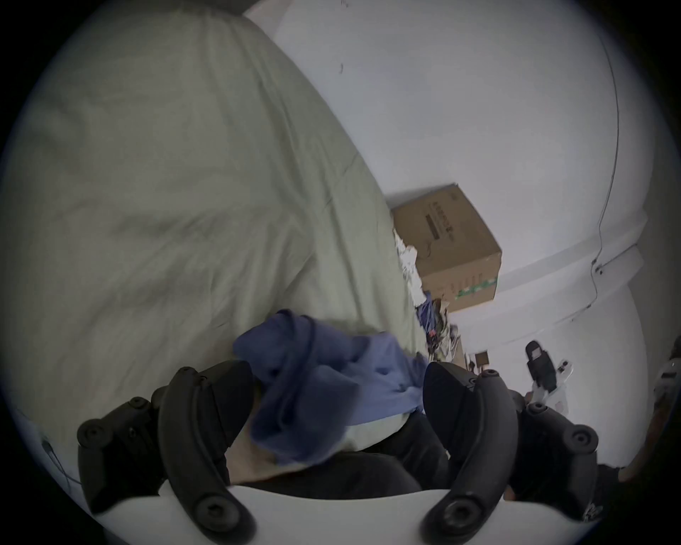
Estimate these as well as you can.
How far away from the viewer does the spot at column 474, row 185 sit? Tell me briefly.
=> Around 108.1 centimeters.
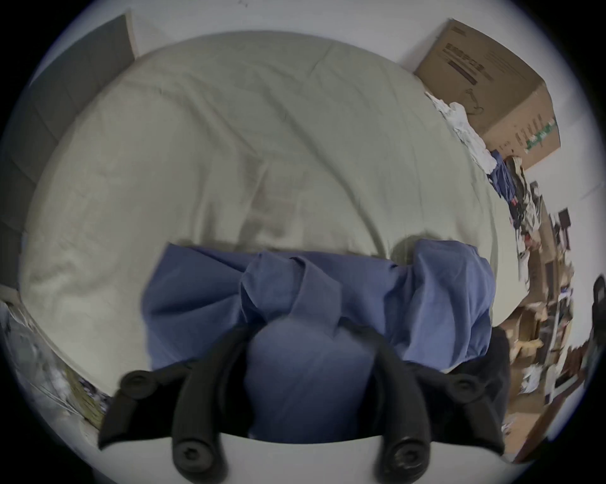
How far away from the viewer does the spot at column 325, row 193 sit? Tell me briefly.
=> Around 18.0 centimeters.
